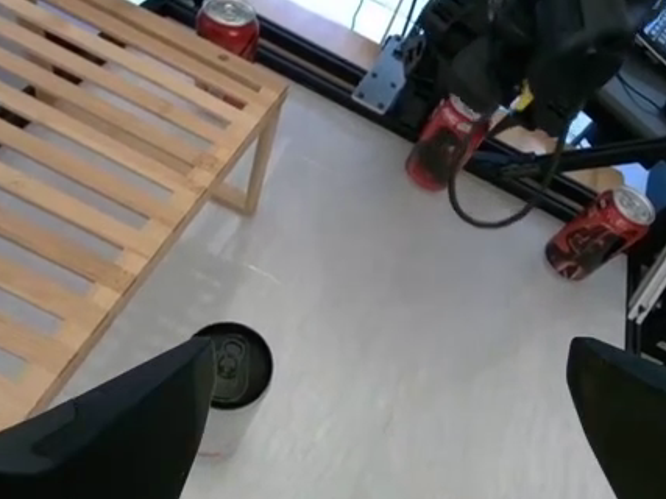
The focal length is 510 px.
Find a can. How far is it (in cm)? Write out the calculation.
Position in the image: (610, 225)
Opposite edges: (559, 272), (643, 195)
Apparent span = √((643 - 559)² + (272 - 195)²) = 114 px
Actual span ≈ 12.7 cm
Depth = focal length · actual span / apparent span = 510 · 12.7 / 114 = 56.8 cm
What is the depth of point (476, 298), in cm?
58.0
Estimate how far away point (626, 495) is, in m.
0.087
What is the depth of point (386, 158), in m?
0.655
